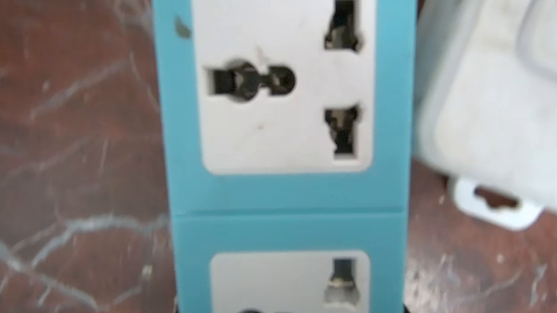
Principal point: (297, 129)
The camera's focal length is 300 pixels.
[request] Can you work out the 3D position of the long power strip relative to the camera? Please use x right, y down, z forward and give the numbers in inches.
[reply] [1.9, -0.5, 2.3]
